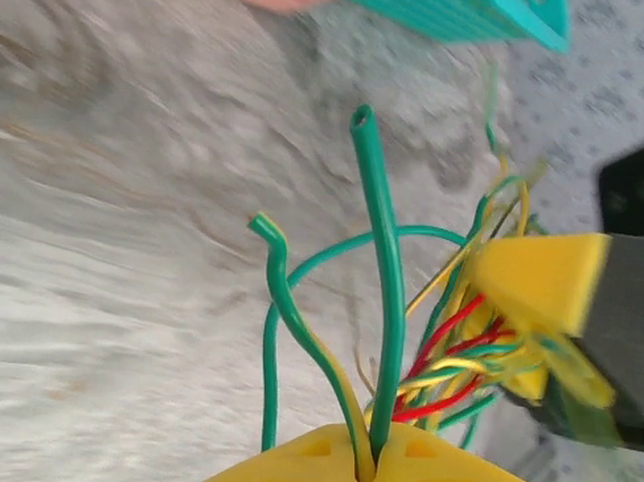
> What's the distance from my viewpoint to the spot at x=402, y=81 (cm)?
41.3 cm
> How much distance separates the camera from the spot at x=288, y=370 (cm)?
27.7 cm
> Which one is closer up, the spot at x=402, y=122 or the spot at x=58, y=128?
the spot at x=58, y=128
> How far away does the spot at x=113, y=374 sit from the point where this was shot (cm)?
20.1 cm
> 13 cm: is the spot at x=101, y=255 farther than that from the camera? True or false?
true
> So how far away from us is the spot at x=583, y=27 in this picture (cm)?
65.0 cm
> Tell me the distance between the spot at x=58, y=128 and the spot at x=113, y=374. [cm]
9.4 cm
